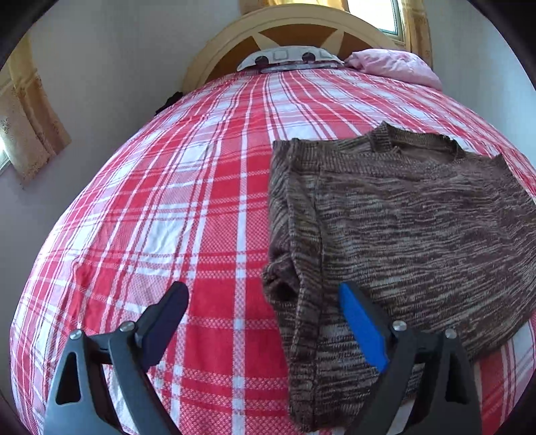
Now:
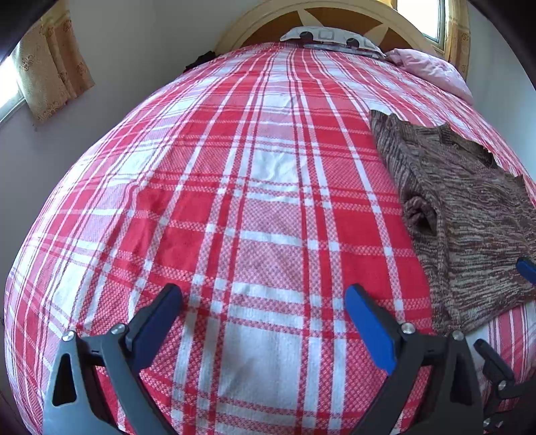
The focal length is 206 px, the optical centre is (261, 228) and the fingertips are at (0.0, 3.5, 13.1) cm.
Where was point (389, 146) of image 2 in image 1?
[281, 185]
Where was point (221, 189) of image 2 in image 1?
[121, 265]
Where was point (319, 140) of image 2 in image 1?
[212, 196]
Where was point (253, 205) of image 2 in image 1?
[136, 280]
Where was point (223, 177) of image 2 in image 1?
[125, 254]
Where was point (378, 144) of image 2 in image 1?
[269, 185]
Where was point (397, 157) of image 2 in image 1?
[281, 200]
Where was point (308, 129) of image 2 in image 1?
[206, 185]
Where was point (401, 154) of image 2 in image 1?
[286, 195]
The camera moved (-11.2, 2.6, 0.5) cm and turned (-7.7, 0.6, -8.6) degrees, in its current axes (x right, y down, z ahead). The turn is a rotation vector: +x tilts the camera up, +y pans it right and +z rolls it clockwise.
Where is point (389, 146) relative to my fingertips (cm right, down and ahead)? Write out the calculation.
Same point in image 1: (281, 185)
Lens distortion: too large to triangulate
Estimated depth ≈ 17.4 cm
Right of the camera ≈ 13.5 cm
Down from the camera ≈ -8.6 cm
Offset = (right, down, depth) - fingertips = (13.5, -8.6, 17.4) - (0.0, 3.5, 13.1) = (13.5, -12.1, 4.3) cm
Would closing now pinch that exact spot? no
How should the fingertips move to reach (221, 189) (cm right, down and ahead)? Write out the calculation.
Same point in image 1: (121, 265)
Lens distortion: too large to triangulate
Estimated depth ≈ 16.6 cm
Right of the camera = (x - centre x) * depth / focal length = (221 - 261) * 16.6 / 206 = -3.2 cm
Down from the camera = (y - centre y) * depth / focal length = (189 - 228) * 16.6 / 206 = -3.1 cm
Offset = (right, down, depth) - fingertips = (-3.2, -3.1, 16.6) - (0.0, 3.5, 13.1) = (-3.2, -6.6, 3.5) cm
Would closing now pinch that exact spot? no
